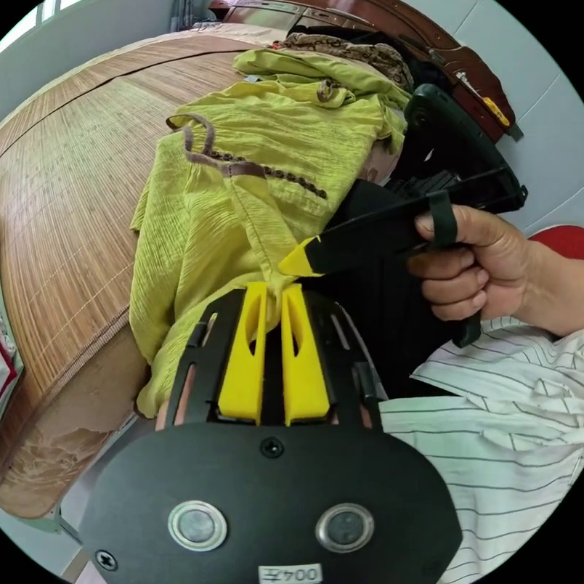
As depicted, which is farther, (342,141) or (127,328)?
(342,141)

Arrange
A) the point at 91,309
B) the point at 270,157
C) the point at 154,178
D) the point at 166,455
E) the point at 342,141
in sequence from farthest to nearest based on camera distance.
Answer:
1. the point at 342,141
2. the point at 270,157
3. the point at 154,178
4. the point at 91,309
5. the point at 166,455

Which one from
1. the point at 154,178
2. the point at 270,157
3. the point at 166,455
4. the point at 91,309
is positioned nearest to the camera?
the point at 166,455

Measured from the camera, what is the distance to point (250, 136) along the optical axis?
11.47 inches

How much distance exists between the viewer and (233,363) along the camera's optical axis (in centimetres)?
7.4

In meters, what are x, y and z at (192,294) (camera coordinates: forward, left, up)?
(0.231, 0.121, -0.003)

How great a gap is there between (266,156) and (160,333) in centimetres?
31.7

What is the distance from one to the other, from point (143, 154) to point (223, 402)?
43.2 cm

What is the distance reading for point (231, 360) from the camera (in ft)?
0.245

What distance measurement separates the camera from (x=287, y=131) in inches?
13.11

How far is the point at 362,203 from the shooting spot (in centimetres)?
34.2

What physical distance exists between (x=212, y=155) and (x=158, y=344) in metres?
0.291

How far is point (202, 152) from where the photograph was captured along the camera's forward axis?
257 mm

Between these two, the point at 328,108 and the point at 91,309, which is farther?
the point at 328,108

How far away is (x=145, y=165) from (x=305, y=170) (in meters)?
0.284

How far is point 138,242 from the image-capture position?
19.6 centimetres

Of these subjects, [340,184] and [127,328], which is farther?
[340,184]

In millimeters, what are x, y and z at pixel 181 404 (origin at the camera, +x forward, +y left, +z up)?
(59, 38, -40)

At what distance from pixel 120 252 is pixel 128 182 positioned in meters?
0.135

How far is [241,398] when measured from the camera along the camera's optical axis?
6.3 centimetres

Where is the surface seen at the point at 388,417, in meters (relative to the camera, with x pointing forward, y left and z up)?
(0.204, -0.118, -0.148)

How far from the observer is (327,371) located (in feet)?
0.246

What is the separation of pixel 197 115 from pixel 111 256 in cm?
31.2
